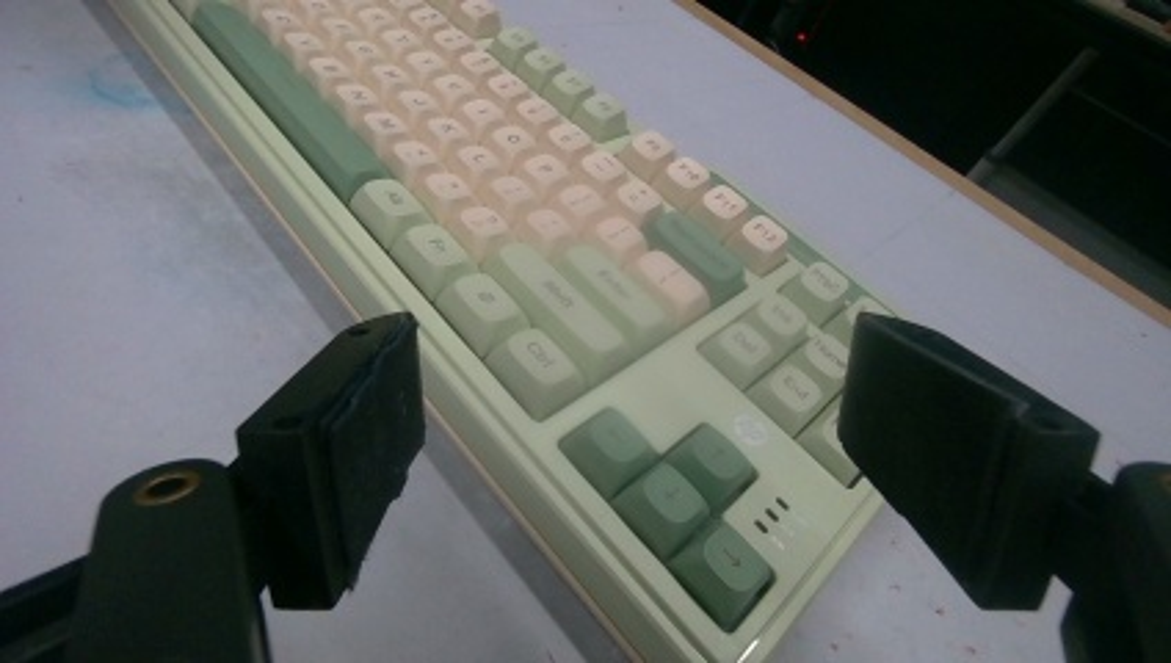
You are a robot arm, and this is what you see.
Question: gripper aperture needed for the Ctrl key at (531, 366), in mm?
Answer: 22

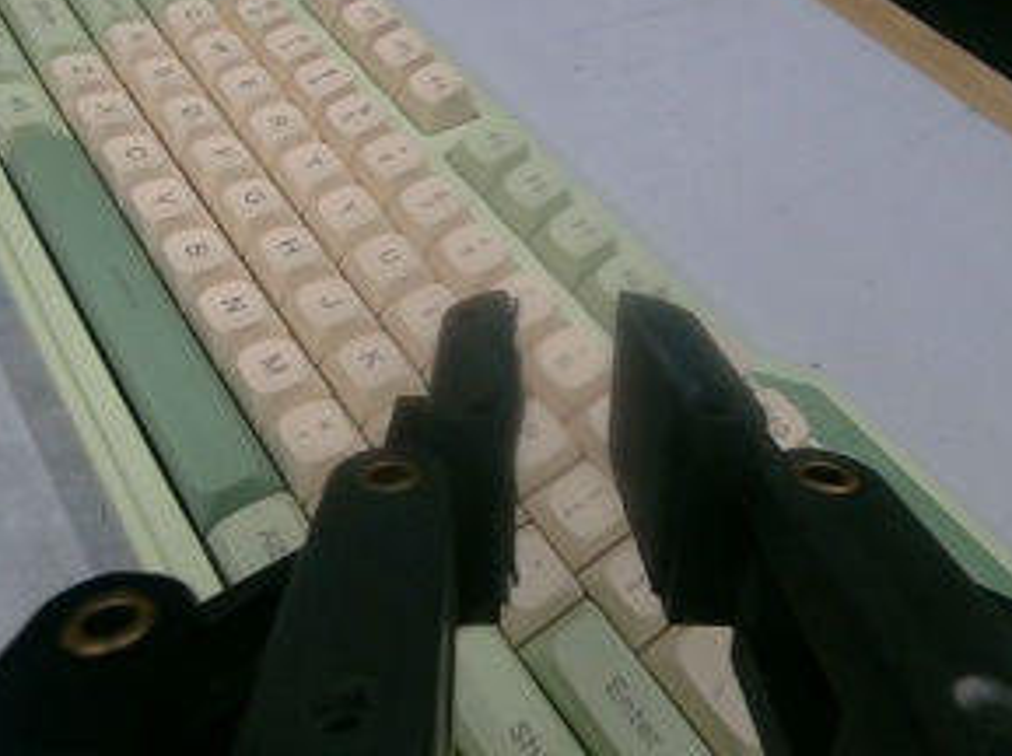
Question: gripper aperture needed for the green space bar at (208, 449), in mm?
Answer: 17

